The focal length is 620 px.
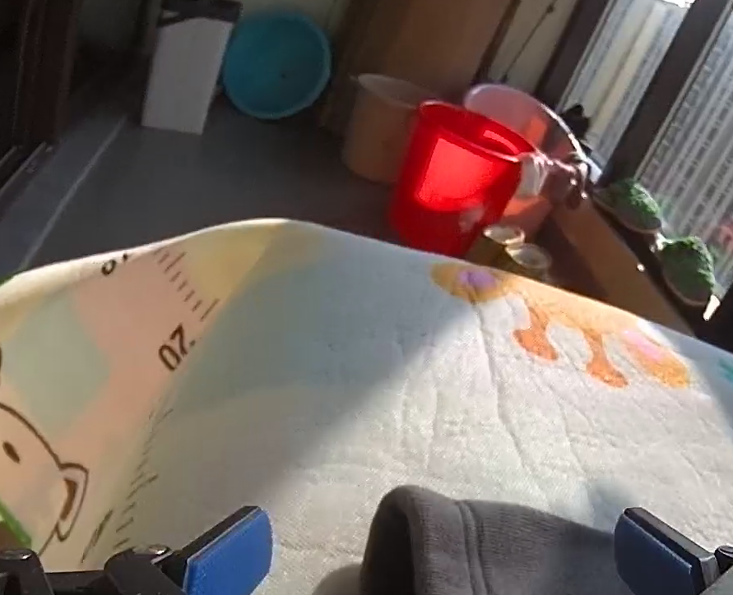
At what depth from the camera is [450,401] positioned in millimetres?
276

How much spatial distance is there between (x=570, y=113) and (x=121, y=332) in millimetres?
1918

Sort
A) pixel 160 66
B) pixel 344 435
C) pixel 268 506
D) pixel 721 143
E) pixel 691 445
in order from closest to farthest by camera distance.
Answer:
1. pixel 268 506
2. pixel 344 435
3. pixel 691 445
4. pixel 721 143
5. pixel 160 66

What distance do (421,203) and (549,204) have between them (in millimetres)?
404

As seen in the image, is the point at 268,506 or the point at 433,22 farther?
the point at 433,22

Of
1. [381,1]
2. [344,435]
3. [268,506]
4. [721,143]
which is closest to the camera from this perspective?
[268,506]

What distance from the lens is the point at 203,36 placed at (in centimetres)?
153.3

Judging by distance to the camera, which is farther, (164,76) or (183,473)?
(164,76)

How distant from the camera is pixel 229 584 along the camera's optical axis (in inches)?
4.39

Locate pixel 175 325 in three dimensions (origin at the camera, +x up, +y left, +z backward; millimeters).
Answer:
(-17, 132, -413)

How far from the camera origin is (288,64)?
1889mm

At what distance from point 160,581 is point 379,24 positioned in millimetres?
1934

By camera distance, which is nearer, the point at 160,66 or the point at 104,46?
the point at 160,66

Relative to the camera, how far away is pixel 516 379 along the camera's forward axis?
1.008 feet

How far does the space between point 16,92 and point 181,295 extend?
112.9 centimetres

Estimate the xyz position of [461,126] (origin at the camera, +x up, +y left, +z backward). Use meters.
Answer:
(0.443, -0.233, -1.534)

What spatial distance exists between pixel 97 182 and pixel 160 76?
1.339 ft

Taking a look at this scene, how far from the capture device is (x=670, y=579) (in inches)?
3.94

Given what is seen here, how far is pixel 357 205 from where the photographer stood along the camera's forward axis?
5.256ft

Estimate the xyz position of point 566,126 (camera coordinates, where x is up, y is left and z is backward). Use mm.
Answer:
(565, -626, -1870)

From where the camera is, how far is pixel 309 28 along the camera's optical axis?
185.5 centimetres

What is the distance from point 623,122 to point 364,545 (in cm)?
185.6

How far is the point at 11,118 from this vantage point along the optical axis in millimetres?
1221
